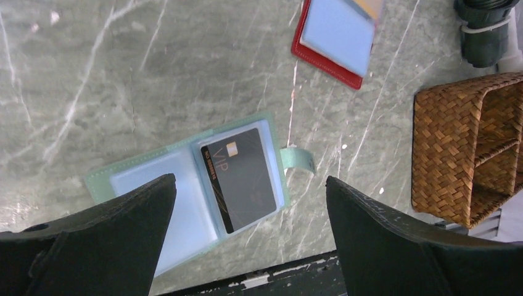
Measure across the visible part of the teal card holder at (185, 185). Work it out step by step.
Actual size ~ 9.7 cm
Edge pixels: (183, 140), (232, 236)
Size in the image = sqrt((232 - 183)**2 + (236 - 140)**2) = 108 px
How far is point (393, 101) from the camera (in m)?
0.36
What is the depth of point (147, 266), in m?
0.11
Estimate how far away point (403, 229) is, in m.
0.07
